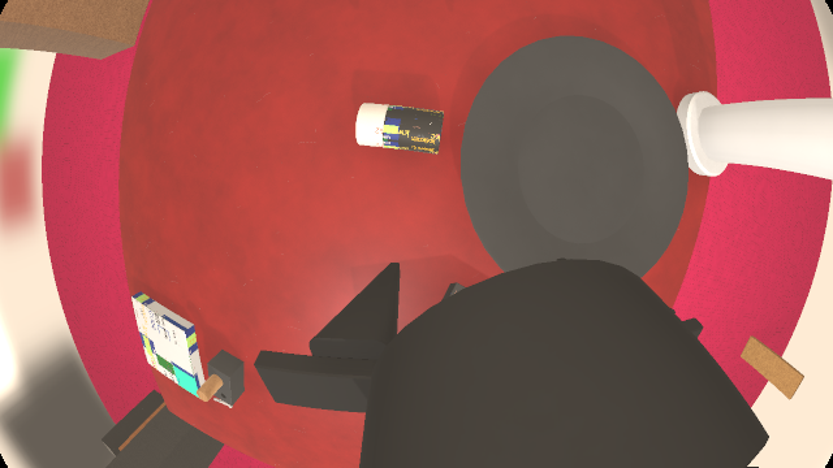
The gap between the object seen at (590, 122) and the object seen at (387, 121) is 16 millimeters.
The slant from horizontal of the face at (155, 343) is 0 deg.
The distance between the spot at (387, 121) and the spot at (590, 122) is 170 millimeters.
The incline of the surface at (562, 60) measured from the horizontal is 23 deg.
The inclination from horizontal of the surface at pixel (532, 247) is 22 deg.
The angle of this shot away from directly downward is 14 deg.
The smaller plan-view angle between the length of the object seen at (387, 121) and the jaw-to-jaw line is 9 deg.
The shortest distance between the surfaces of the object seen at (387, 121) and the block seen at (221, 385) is 300 millimeters.
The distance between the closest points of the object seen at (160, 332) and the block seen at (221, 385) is 43 millimeters.
